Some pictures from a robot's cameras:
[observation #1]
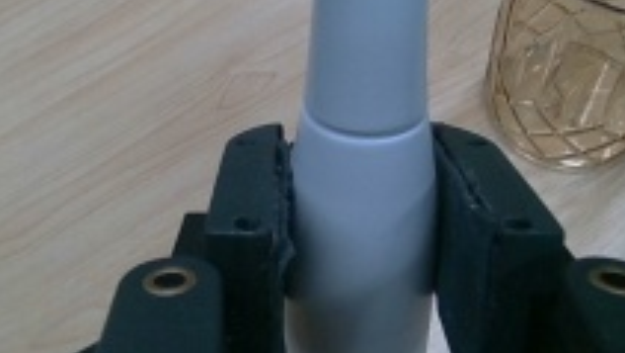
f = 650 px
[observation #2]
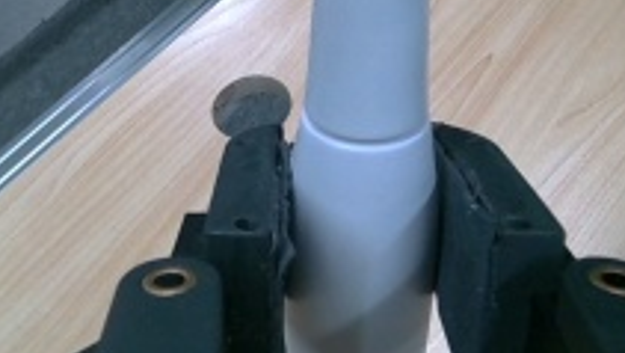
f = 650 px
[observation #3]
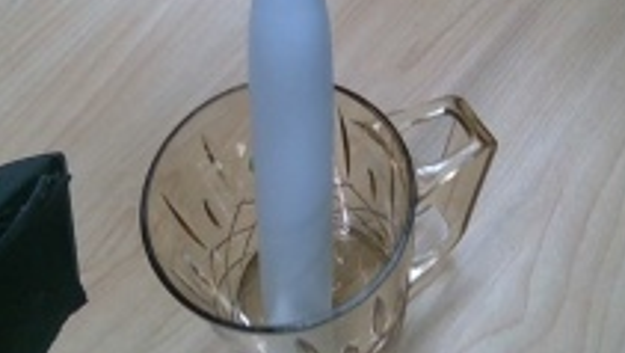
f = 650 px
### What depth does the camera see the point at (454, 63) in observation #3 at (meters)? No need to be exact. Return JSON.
{"result_m": 0.31}

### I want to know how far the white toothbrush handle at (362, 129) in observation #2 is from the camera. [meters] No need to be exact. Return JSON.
{"result_m": 0.09}

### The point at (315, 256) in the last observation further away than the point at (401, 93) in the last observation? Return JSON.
{"result": false}

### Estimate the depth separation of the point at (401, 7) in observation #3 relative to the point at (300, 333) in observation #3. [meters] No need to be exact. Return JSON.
{"result_m": 0.17}

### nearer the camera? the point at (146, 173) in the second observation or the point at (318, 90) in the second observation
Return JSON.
{"result": "point at (318, 90) in the second observation"}

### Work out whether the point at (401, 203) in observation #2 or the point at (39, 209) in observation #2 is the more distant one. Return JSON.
{"result": "point at (39, 209) in observation #2"}

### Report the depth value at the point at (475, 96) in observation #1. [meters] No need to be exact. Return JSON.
{"result_m": 0.29}

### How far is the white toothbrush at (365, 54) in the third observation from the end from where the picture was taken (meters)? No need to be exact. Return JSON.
{"result_m": 0.08}

